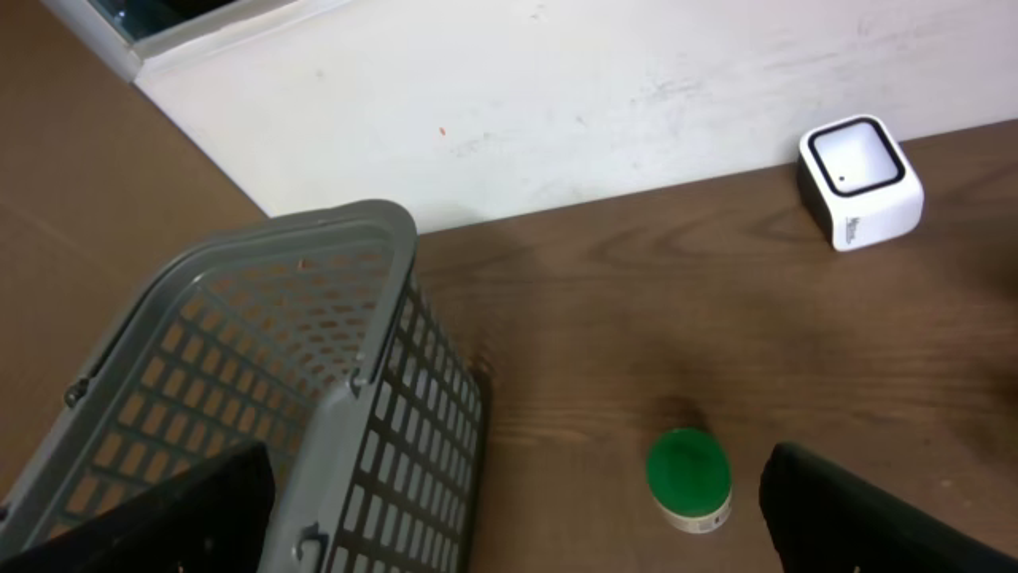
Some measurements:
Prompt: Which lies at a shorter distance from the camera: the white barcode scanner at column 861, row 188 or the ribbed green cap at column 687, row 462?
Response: The ribbed green cap

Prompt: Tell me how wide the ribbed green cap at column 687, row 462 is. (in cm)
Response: 6.2cm

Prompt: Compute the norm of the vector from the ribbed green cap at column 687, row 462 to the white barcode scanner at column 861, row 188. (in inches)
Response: 13.6in

